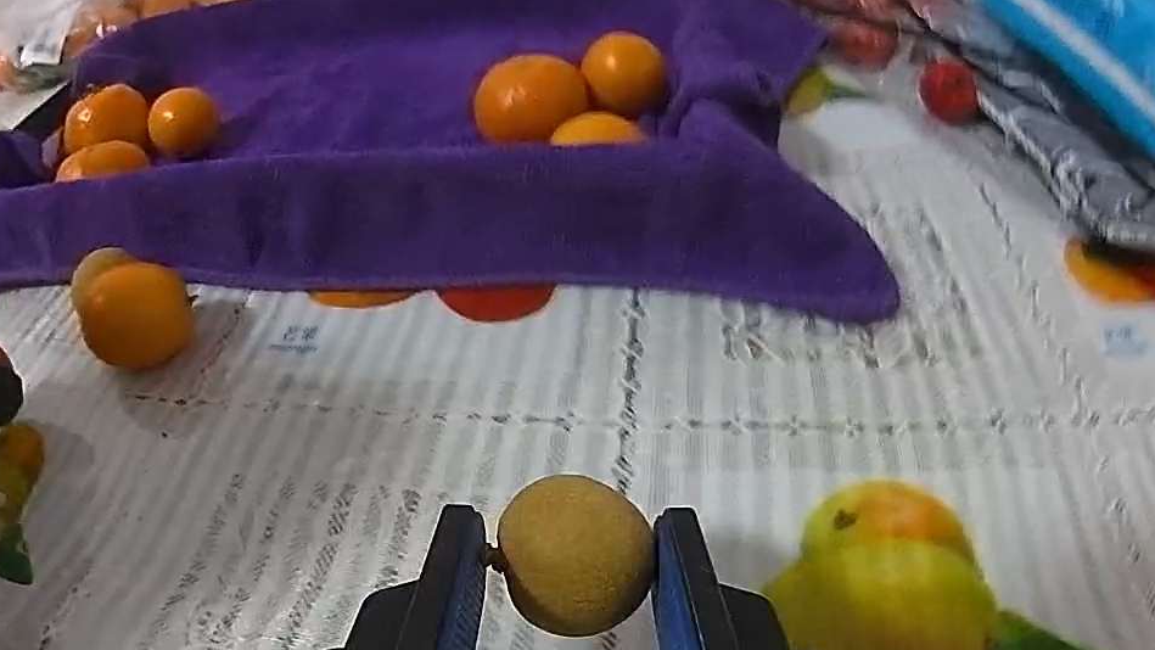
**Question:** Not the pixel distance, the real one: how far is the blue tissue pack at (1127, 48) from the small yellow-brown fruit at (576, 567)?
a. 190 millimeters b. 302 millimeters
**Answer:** b

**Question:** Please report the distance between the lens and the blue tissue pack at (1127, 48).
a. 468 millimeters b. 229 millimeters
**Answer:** b

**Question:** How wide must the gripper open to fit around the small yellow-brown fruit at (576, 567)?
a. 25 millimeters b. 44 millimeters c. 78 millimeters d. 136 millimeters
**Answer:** a

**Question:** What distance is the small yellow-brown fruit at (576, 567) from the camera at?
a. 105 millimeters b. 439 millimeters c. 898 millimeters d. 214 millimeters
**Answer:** a

